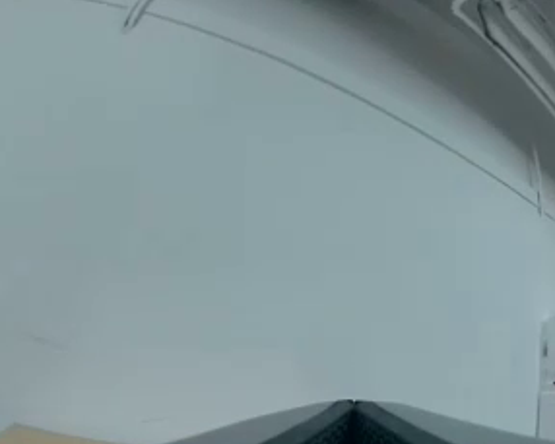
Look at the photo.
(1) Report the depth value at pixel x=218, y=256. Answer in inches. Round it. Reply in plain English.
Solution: From where the picture was taken, pixel x=218, y=256 is about 35 in away.
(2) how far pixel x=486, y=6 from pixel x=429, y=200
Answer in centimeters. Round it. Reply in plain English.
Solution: Going straight from pixel x=486, y=6 to pixel x=429, y=200 covers 133 cm.
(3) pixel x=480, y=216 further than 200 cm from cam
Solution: no
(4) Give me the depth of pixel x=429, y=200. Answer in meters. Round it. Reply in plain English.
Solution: Relative to the camera, pixel x=429, y=200 sits at a depth of 1.26 m.
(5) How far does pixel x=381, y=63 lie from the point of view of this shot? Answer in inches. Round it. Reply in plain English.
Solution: Relative to the camera, pixel x=381, y=63 sits at a depth of 57 in.
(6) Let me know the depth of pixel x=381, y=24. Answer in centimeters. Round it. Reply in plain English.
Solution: The range from the camera to pixel x=381, y=24 is 158 cm.
